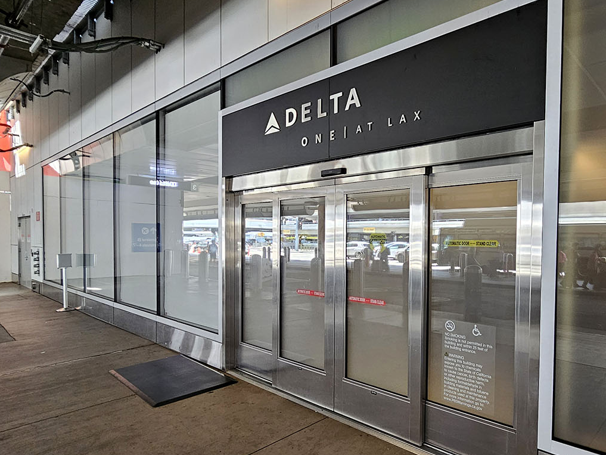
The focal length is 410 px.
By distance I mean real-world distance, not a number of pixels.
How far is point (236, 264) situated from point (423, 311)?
3115mm

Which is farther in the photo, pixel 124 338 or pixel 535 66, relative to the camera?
pixel 124 338

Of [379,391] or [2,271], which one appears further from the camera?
[2,271]

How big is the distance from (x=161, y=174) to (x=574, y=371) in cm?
674

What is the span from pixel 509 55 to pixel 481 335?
211 centimetres

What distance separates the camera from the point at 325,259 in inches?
171

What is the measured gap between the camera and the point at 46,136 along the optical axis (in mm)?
13563

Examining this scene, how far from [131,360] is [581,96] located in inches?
258

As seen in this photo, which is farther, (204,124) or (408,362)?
(204,124)

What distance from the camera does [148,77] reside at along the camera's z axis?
7.65m

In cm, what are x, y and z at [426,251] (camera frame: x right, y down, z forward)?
(107, 21, 337)

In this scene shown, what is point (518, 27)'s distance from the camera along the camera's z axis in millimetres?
2713

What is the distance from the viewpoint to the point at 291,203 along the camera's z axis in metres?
4.90

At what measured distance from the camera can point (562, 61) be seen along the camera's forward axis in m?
2.48

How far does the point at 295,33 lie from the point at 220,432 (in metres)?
4.22

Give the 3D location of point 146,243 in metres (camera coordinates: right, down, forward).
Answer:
(-2.71, 0.31, 7.93)

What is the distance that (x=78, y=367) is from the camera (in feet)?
20.7

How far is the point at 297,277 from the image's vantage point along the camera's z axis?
4797 mm

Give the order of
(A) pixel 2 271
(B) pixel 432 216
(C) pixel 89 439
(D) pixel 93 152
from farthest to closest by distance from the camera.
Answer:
(A) pixel 2 271 > (D) pixel 93 152 > (C) pixel 89 439 > (B) pixel 432 216

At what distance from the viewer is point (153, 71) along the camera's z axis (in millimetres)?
7493

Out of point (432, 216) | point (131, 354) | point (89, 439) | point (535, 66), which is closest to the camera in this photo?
point (535, 66)

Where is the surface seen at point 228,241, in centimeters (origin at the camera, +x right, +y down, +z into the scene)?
(-96, 20, 581)

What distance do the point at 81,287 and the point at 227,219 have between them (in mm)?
7317
